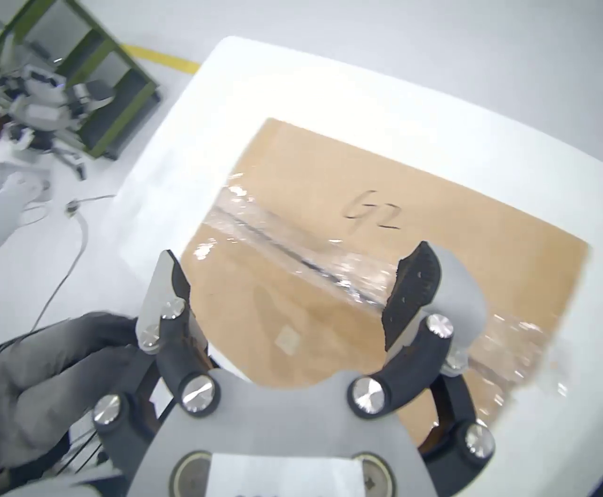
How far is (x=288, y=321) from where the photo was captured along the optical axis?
204 millimetres

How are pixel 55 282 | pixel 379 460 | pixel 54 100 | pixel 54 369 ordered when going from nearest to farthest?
pixel 379 460 → pixel 54 100 → pixel 54 369 → pixel 55 282

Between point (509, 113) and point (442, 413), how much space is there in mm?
1357

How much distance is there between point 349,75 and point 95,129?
1.674 m

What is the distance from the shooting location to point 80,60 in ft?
3.611

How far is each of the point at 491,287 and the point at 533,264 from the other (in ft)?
0.121

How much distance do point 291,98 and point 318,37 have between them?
4.117 ft

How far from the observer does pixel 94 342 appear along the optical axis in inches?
27.61

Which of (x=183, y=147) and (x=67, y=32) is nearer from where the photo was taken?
(x=183, y=147)

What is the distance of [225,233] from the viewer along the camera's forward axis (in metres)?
0.238

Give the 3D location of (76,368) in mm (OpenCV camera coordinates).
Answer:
(-667, 399, 638)

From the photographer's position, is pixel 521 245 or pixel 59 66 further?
pixel 59 66

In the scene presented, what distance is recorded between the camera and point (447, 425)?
0.066 m

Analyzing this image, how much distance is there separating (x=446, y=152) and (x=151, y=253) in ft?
1.915

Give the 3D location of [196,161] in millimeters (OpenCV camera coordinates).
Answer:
(-214, -170, 491)

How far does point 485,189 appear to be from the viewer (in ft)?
1.029

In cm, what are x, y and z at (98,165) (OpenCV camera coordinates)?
(-140.4, -52.5, 154.8)

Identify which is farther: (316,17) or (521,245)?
(316,17)

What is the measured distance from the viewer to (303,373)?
0.192 m

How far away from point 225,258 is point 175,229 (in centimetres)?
29.8

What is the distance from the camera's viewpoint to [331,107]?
0.421 m

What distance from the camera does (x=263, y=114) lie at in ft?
1.533

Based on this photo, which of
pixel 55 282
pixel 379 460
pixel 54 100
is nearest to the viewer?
pixel 379 460
